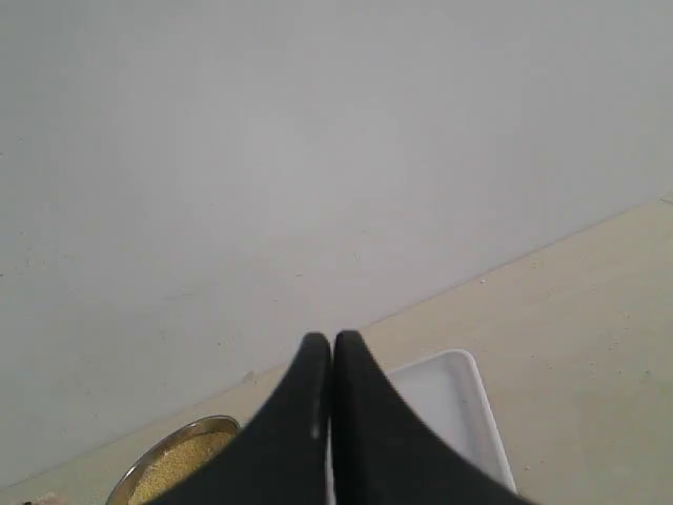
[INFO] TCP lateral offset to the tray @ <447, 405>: Right: 4 inches.
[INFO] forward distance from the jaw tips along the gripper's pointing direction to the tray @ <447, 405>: 12 inches.
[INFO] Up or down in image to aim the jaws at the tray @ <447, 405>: Down.
